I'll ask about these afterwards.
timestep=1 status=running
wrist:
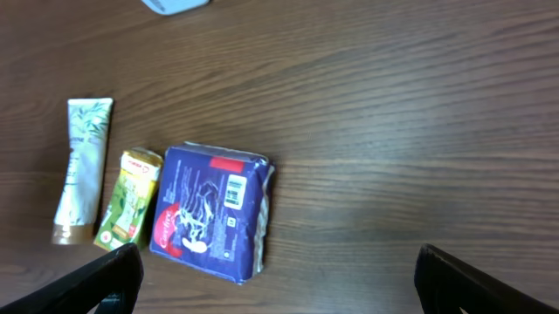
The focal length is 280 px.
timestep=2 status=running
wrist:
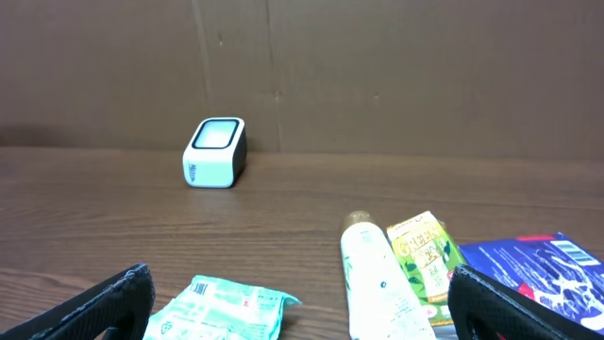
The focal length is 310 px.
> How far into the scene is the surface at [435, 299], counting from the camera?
Around 25.6 cm.
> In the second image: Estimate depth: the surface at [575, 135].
Looks like 52.6 cm.
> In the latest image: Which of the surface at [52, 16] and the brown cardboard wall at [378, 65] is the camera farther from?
The surface at [52, 16] is further.
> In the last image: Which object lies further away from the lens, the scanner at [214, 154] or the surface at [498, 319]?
The more distant is the scanner at [214, 154].
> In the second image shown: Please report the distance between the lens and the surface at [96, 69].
The camera is 66.9 cm from the surface at [96, 69].
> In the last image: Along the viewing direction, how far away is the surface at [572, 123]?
About 51.9 cm from the camera.
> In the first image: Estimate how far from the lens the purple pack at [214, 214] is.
Roughly 29.0 cm from the viewpoint.
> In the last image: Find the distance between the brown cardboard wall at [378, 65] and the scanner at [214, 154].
Close to 32.7 cm.
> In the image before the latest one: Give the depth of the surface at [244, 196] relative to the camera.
Around 28.2 cm.
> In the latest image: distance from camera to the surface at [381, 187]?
It's 50.5 cm away.
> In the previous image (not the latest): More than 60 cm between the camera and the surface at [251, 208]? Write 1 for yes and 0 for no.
0
